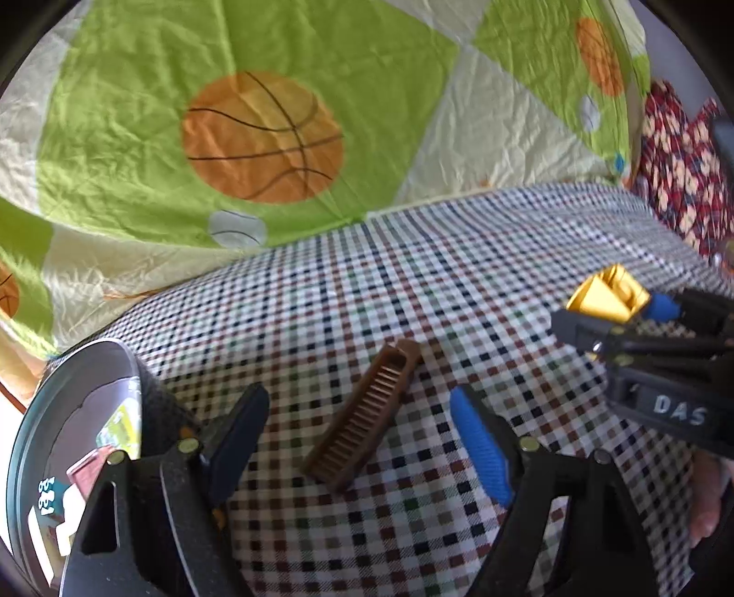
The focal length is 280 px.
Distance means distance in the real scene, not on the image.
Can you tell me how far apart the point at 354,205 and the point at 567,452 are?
31.1cm

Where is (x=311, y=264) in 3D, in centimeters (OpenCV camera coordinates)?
(-4.7, -5.0, 27.7)

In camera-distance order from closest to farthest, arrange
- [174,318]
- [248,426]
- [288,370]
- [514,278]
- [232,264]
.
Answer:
[248,426], [288,370], [514,278], [174,318], [232,264]

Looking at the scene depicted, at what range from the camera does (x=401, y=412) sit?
0.15m

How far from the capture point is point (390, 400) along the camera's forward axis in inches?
5.70

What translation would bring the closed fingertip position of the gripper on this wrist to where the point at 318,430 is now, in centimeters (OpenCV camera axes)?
(-2.3, 3.3, 2.2)

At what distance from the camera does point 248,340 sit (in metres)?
0.22

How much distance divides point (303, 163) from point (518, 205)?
26.6 centimetres

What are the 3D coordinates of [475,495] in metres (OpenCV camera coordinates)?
(0.057, 0.089, 0.108)

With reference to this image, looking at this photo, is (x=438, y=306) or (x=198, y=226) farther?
(x=198, y=226)

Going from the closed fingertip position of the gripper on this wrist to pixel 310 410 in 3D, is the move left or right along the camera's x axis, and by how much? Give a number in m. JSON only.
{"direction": "left", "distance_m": 0.029}

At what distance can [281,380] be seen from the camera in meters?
0.18

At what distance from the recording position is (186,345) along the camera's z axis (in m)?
0.23

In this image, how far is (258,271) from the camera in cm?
28.7

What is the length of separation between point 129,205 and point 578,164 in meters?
0.62

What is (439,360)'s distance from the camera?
0.17 m

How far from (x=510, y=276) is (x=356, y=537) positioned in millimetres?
221

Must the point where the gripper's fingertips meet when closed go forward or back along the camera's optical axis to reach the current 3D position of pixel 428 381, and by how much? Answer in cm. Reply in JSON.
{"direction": "forward", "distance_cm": 3.2}

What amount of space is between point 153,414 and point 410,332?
0.549 feet

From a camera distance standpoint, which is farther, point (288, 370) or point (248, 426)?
point (288, 370)

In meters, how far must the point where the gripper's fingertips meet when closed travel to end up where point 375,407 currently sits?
0.02

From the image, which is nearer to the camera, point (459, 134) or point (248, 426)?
point (248, 426)

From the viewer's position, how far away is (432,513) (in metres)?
0.11

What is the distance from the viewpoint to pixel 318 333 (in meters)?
0.21

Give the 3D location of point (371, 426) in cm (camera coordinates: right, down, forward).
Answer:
(0.7, 5.8, 13.6)

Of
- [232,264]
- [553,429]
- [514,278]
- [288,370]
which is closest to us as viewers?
[553,429]

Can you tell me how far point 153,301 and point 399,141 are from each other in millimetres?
361
